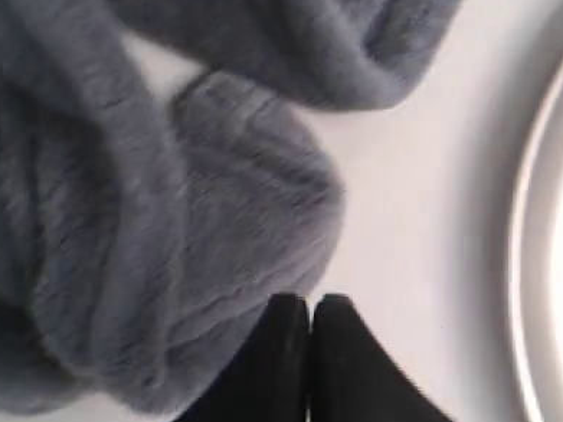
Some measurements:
Input: Find the depth of the spot at [291, 392]. I need it in centimeters.
Output: roughly 8.5 cm
Input: What distance is the spot at [392, 229] from the camera at? I need it in centimeters.
Output: roughly 22.2 cm
Input: Identify whichever of the spot at [101, 311] and the spot at [389, 270] lies farther from the camera.
Output: the spot at [389, 270]
